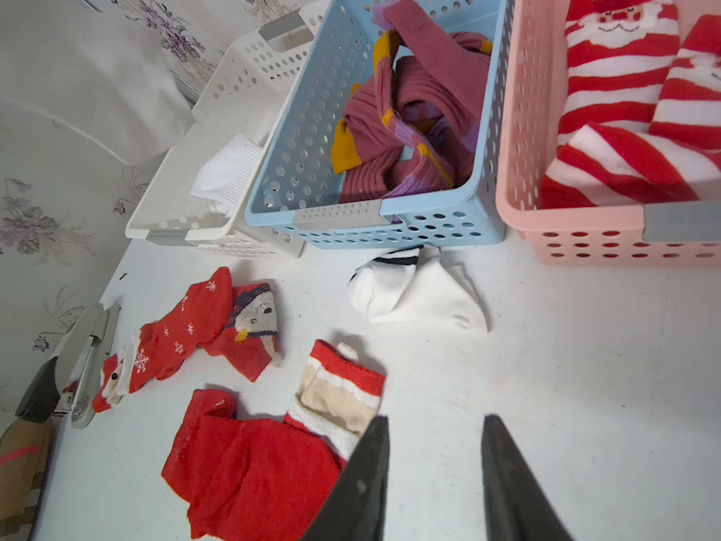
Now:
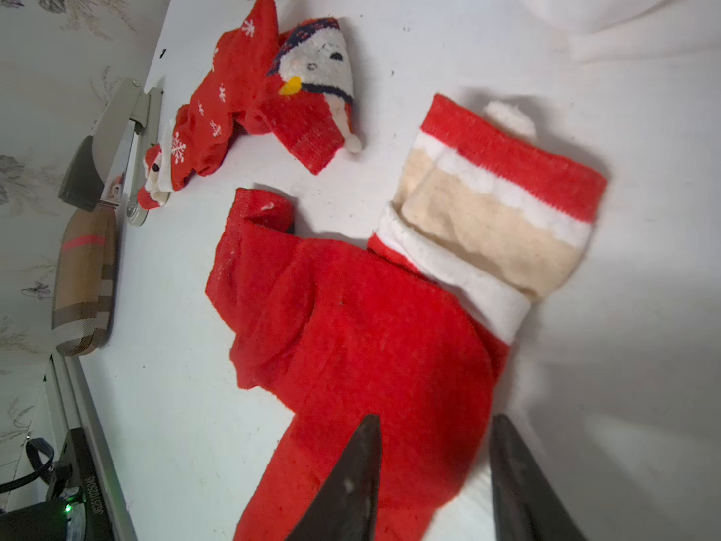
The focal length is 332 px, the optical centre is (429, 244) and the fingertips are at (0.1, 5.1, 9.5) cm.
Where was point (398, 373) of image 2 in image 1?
[298, 492]
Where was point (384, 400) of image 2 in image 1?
[290, 511]
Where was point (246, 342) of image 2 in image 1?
[200, 501]
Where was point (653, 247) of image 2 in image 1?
[400, 403]
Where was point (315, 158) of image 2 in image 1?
[254, 373]
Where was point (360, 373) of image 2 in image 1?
[277, 498]
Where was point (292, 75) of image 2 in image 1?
[242, 328]
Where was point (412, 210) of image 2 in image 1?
[306, 398]
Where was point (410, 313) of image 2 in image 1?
[304, 455]
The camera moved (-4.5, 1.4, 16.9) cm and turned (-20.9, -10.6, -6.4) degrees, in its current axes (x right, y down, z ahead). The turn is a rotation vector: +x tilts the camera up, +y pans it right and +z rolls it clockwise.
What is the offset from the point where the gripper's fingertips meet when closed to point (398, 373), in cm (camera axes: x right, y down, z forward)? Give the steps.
In image 1: (298, 492)
Lens distortion: small, but non-square pixels can throw off triangulation
Depth by eye ≈ 12.3 cm
Right of the camera ≈ -1.1 cm
Down from the camera ≈ 4.5 cm
From the fingertips = (right, down, depth) - fingertips = (-1.1, 4.5, 12.3) - (0.1, 5.1, 9.5) = (-1.2, -0.6, 2.8) cm
If I closed now, would that point be between the fingertips? no
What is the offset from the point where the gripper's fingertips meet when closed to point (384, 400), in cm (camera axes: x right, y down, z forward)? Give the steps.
In image 1: (290, 511)
Lens distortion: small, but non-square pixels can throw off triangulation
Depth by eye ≈ 12.5 cm
Right of the camera ≈ -1.7 cm
Down from the camera ≈ 5.5 cm
From the fingertips = (right, down, depth) - fingertips = (-1.7, 5.5, 12.5) - (0.1, 5.1, 9.5) = (-1.8, 0.4, 3.0) cm
If I closed now, would that point be between the fingertips? no
